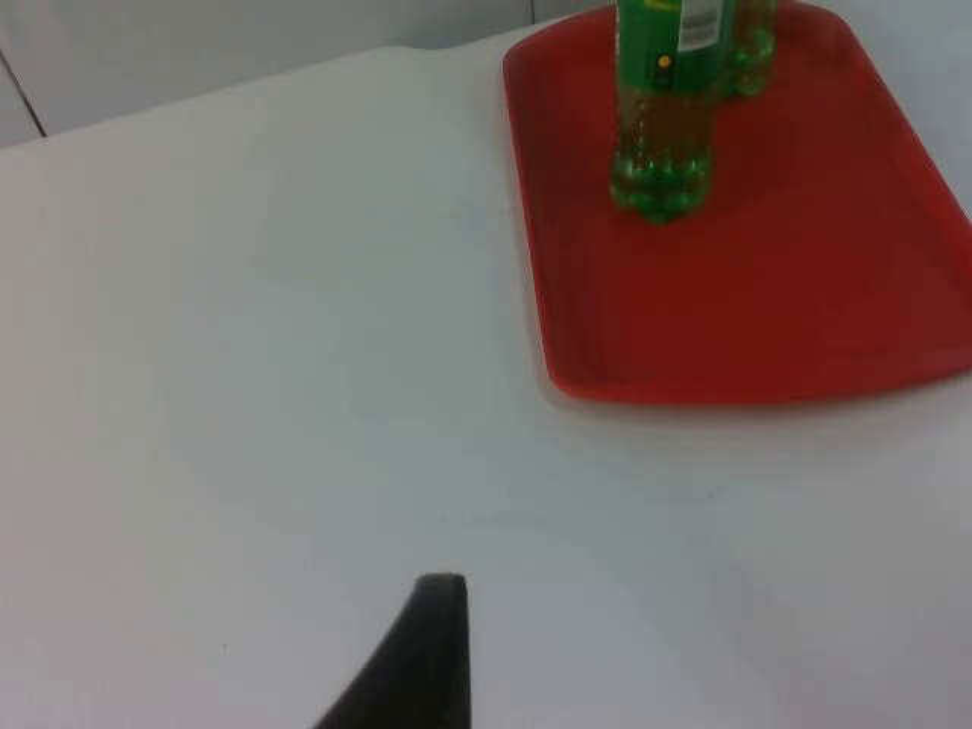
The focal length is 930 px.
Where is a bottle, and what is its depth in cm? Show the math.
Location: (673, 41)
Endpoints: (618, 108), (715, 111)
Size in the image = √((715 - 618)² + (111 - 108)²) = 97 px
Actual size ≈ 5.5 cm
Distance = focal length × actual size / size in the image = 930 × 5.5 / 97 = 52.7 cm
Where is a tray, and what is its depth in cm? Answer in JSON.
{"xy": [817, 280], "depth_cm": 54.2}
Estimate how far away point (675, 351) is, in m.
0.514
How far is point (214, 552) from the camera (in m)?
0.453
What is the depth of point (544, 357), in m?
0.500
